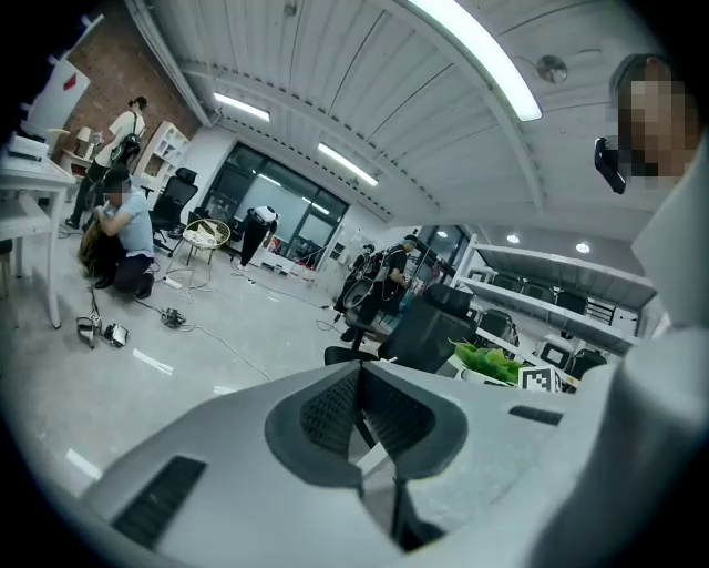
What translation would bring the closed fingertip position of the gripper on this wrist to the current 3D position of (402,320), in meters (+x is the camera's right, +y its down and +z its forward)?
(0.317, 0.231, 1.068)

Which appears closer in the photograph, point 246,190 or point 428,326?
point 428,326

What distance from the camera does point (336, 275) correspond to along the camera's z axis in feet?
13.209

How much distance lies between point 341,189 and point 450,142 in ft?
9.741

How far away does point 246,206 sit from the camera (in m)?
3.441

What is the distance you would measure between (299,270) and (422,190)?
3.128 meters

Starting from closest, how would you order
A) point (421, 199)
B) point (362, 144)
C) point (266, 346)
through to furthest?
point (266, 346)
point (362, 144)
point (421, 199)

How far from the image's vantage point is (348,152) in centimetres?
265.4

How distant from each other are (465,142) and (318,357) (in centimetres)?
287.3

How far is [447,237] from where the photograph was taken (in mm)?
6166

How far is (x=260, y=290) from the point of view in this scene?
2.374m

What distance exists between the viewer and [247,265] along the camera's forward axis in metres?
3.073

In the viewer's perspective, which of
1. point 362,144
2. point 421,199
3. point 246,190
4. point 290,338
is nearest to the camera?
point 290,338

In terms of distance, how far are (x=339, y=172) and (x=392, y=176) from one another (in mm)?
1601

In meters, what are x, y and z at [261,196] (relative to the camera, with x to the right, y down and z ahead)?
(-2.365, -2.074, 3.522)

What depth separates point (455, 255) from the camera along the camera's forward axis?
642.7cm

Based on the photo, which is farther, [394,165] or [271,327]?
[394,165]

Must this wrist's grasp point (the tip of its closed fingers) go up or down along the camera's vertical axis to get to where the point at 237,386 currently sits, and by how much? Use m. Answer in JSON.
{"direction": "down", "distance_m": 0.584}

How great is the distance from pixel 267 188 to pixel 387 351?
4.428 metres

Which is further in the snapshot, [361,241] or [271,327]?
[361,241]

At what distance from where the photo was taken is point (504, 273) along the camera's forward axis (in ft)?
4.453

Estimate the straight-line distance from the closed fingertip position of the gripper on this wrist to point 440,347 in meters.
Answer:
0.954

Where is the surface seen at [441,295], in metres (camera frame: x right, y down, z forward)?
(0.559, 0.098, 1.051)

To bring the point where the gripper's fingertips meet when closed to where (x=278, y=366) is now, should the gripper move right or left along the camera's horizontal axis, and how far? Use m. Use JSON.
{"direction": "left", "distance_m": 0.631}

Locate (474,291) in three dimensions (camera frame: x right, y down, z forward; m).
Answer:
(1.398, 0.122, 1.766)

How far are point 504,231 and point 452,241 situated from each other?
2077 mm

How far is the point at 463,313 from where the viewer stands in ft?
2.927
